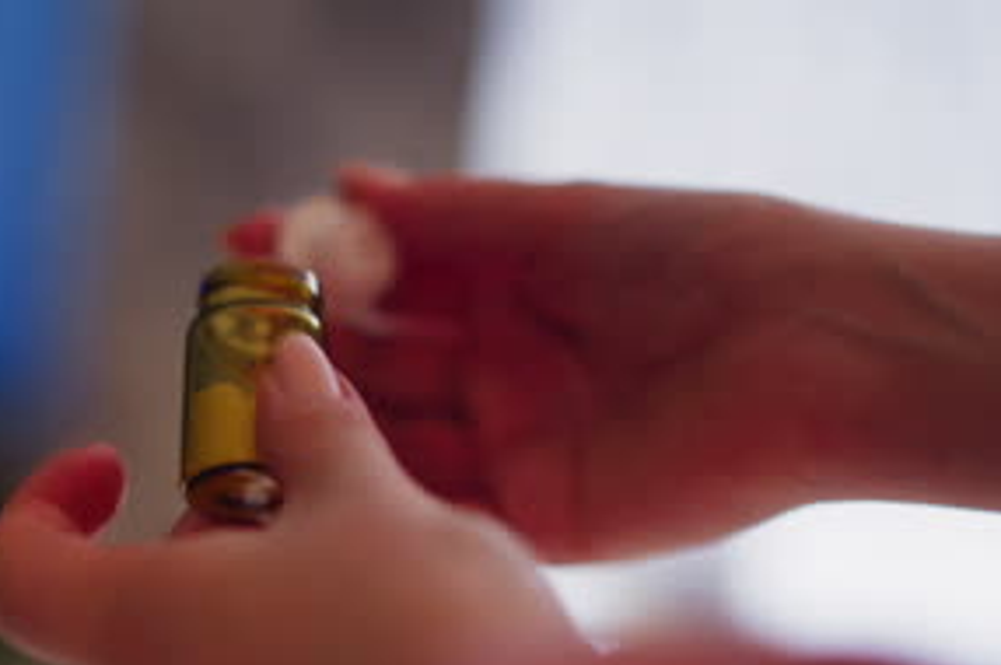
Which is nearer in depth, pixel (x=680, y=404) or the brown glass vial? the brown glass vial
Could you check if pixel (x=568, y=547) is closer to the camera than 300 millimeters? no
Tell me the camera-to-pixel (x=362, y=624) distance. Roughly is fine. approx. 369 millimeters
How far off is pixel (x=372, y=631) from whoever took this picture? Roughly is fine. approx. 368 millimeters
